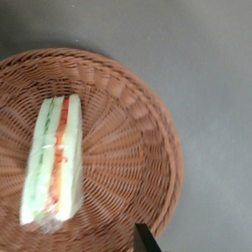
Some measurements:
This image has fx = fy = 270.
<question>Find the distance between the sandwich seen at (52, 160) and the camera. Round it.</question>
<answer>About 28 cm.</answer>
<question>Check which of the basket seen at (140, 160) and the spot at pixel (151, 247) is farther from the camera.</question>
<answer>The basket seen at (140, 160), I'd say.</answer>
<question>Where along the depth axis is the spot at pixel (162, 237), counting from the camera? Round it.</question>
<answer>About 41 cm.</answer>
<question>Would the spot at pixel (219, 237) be more than 30 cm from the camera in this shot?</question>
<answer>Yes.</answer>
